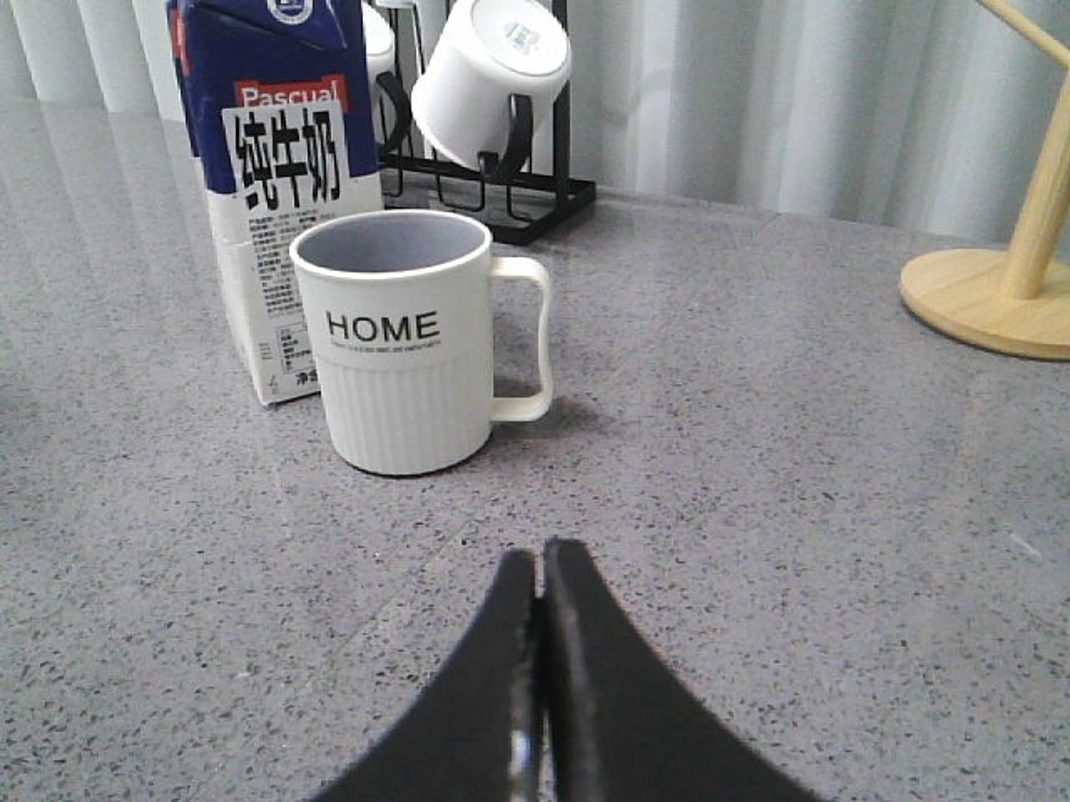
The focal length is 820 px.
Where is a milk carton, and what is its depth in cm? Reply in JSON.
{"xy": [273, 74], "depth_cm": 33.8}
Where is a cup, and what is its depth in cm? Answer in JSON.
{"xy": [395, 283], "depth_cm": 30.7}
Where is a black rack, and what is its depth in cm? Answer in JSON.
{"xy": [522, 204], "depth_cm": 68.4}
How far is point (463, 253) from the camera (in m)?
0.352
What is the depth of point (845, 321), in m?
0.488
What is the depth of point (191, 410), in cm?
41.6
